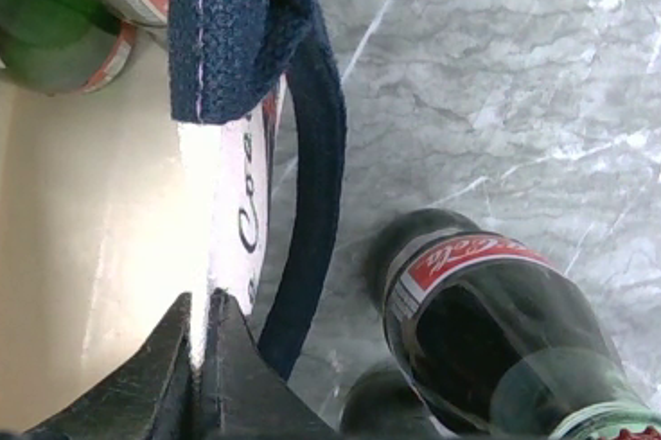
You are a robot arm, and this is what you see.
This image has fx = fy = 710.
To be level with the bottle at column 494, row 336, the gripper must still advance 0.009 metres.
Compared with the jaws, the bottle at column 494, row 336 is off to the right.
